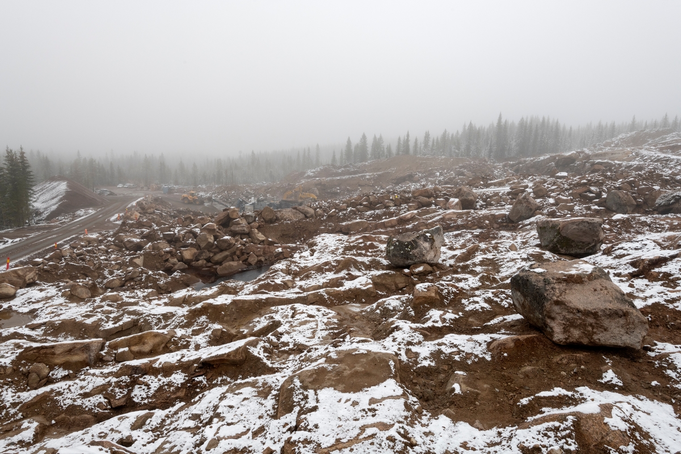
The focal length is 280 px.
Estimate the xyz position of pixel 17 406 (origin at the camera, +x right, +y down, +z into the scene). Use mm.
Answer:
(-9075, 5044, 7762)

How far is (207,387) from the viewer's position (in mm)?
8484

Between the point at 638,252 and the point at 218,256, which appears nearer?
the point at 638,252

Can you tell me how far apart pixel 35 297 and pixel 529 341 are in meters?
23.9

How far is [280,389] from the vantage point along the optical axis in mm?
7285

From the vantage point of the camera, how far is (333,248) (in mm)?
23297

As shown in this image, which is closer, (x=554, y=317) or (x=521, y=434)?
(x=521, y=434)

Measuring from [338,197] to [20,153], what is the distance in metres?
62.4

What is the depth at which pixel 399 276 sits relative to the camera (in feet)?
49.0

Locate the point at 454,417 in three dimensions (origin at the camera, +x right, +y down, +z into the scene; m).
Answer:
(2.41, 4.04, 5.86)

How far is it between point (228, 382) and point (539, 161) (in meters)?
87.6

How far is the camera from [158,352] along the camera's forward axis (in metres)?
10.2

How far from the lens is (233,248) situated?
25500 millimetres

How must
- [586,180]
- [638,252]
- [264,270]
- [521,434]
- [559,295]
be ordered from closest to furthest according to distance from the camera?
[521,434] < [559,295] < [638,252] < [264,270] < [586,180]

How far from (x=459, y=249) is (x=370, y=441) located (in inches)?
602

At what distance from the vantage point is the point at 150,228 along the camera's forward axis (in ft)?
104

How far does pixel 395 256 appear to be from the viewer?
50.8 feet

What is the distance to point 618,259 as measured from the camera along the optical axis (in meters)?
12.0

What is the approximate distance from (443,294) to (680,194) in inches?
908

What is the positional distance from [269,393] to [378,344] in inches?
137

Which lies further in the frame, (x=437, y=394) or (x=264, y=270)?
(x=264, y=270)

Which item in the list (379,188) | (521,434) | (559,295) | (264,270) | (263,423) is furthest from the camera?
(379,188)

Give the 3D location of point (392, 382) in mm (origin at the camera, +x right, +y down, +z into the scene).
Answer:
(1300, 3845, 6848)
